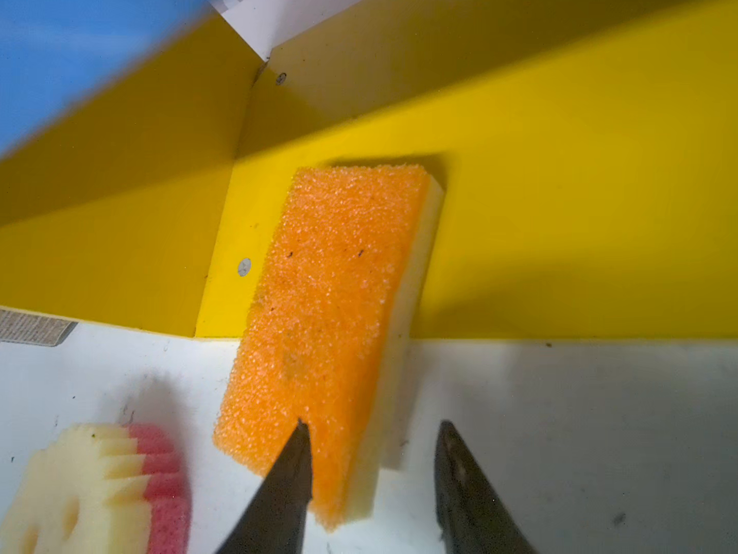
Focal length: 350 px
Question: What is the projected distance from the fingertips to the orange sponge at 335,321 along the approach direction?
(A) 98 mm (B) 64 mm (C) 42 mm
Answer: C

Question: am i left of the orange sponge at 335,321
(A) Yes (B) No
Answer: B

